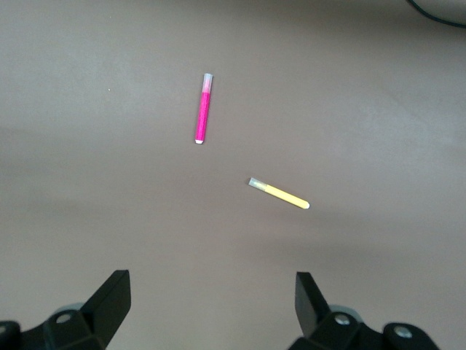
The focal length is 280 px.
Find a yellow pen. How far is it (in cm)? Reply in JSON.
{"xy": [259, 185], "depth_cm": 57.0}
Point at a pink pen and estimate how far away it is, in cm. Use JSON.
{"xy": [207, 76], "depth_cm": 53.8}
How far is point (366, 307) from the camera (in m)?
0.619
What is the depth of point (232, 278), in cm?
60.2
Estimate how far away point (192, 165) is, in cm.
56.6
